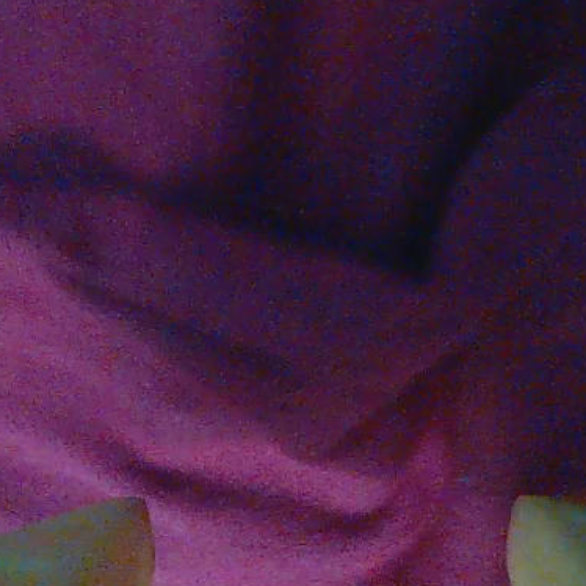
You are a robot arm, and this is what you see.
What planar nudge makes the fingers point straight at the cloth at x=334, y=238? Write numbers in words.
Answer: Zero centimetres right, then four centimetres up.
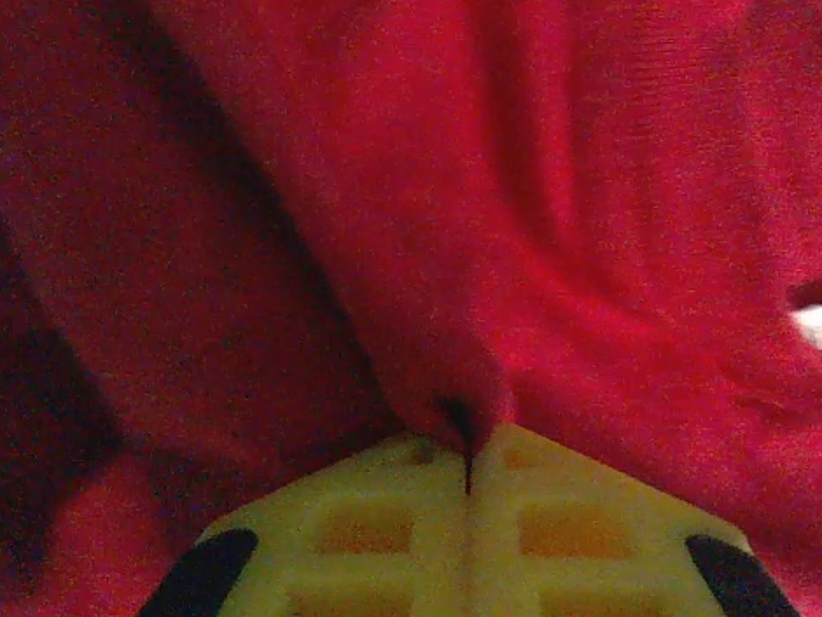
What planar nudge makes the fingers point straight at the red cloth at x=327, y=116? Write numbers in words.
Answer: Two centimetres left, then five centimetres up.
